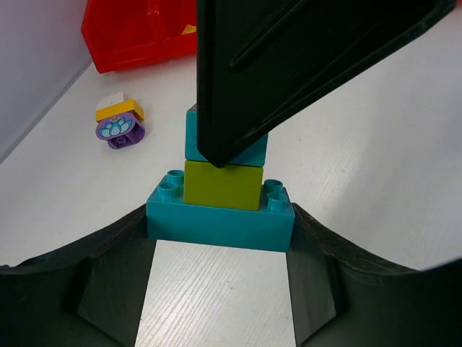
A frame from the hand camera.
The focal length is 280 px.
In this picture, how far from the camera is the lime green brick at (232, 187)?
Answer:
0.114 m
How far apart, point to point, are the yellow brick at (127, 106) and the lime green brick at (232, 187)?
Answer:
0.353 m
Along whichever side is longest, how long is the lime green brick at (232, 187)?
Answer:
0.031 m
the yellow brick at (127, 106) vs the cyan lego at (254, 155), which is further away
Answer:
the yellow brick
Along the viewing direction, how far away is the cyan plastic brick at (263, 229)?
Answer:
0.119 m
